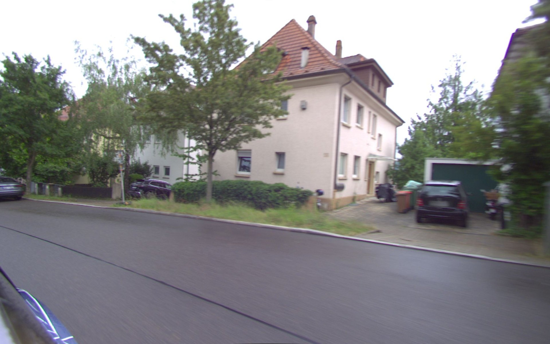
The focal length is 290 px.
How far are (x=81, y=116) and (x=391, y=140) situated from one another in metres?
23.8

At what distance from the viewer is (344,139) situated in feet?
49.6

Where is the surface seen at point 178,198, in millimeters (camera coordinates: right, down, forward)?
(-5569, 1596, 17231)

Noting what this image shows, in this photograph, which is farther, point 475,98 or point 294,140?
point 475,98

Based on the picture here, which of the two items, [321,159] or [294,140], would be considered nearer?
[321,159]

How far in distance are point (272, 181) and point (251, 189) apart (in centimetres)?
214

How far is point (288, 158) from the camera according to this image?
15443 mm

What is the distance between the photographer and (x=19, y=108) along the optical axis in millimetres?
16718

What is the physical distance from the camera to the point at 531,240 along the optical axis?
26.1ft

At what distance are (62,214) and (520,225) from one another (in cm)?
1603

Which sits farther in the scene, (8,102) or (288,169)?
(8,102)

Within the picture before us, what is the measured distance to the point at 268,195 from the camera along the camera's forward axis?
44.7 feet

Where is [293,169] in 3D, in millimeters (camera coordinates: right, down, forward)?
(1210, -55, 15251)

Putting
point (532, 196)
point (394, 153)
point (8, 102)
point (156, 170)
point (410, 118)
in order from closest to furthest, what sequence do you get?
1. point (532, 196)
2. point (8, 102)
3. point (394, 153)
4. point (156, 170)
5. point (410, 118)

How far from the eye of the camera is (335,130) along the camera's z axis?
1399 centimetres

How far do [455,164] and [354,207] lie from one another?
5.18 m

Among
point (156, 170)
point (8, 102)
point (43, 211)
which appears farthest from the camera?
point (156, 170)

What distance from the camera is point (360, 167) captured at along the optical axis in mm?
17514

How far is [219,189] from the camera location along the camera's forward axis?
15.2m

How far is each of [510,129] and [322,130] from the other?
23.8 ft

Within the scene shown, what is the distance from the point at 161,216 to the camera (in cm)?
1104

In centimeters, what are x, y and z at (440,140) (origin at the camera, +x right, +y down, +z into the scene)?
(1747, -307, 2945)

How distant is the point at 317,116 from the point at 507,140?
7862 millimetres
